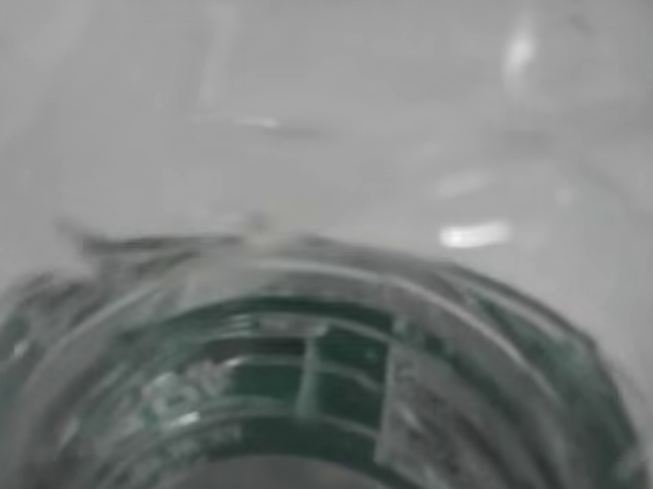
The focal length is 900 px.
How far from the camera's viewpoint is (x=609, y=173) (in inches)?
12.80

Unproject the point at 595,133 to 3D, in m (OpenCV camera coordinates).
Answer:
(0.101, -0.042, 0.352)

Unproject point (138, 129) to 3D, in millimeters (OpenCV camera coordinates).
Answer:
(-67, -41, 320)

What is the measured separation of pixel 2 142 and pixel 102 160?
36 mm

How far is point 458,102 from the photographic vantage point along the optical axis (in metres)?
0.366

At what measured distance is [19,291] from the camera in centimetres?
23.4

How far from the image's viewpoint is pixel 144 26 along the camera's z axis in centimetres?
39.4

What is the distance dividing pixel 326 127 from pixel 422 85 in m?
0.060

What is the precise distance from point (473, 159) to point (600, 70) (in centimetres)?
11.3

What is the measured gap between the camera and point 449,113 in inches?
14.05

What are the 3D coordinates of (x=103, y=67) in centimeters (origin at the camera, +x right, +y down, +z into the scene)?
(-9.0, -7.2, 36.0)

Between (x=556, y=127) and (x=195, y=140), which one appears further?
(x=556, y=127)

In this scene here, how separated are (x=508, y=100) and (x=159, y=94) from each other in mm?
140

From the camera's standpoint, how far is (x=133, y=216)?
0.273m

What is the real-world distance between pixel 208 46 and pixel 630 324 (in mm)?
215

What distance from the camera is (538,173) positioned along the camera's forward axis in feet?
1.052

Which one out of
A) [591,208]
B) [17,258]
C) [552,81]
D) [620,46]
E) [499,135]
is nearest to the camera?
[17,258]

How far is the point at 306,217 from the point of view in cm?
28.1

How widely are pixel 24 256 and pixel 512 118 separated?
0.644 ft

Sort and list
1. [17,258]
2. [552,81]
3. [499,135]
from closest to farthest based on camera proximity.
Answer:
[17,258]
[499,135]
[552,81]

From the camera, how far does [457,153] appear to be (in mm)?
328

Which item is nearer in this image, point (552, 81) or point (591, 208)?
point (591, 208)

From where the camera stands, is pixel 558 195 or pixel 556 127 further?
pixel 556 127
